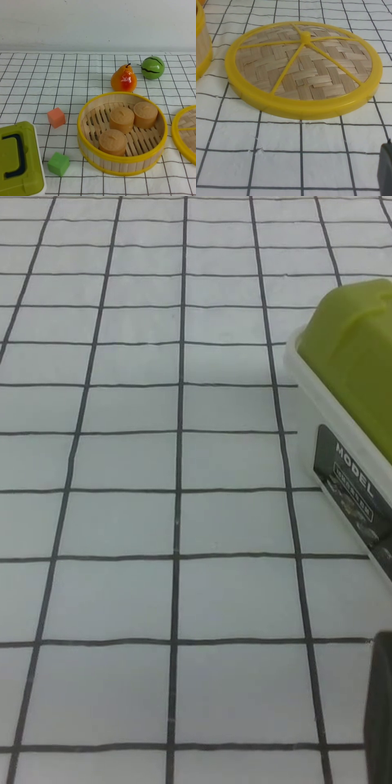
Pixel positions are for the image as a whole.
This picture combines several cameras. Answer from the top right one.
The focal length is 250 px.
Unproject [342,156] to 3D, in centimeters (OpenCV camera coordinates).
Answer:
(5.0, 6.0, 25.1)

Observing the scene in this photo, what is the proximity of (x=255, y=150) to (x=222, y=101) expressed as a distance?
0.087 m

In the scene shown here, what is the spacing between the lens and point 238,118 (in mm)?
287

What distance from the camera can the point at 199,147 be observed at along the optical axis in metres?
0.256

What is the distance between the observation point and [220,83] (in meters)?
0.331

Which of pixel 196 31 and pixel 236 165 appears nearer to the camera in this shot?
pixel 236 165

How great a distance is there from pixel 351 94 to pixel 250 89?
4.77 inches

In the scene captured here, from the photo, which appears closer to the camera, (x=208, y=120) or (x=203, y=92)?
(x=208, y=120)

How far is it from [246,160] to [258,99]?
74 millimetres

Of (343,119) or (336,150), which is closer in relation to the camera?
(336,150)

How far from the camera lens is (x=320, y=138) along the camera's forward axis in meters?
0.268

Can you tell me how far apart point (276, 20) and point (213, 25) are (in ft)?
0.375

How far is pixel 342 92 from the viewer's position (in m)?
0.291

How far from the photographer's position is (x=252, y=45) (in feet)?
1.187

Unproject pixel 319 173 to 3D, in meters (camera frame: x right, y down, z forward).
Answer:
(0.025, 0.073, 0.236)

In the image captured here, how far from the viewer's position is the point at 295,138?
26.8 cm

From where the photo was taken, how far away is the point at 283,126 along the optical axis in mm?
280
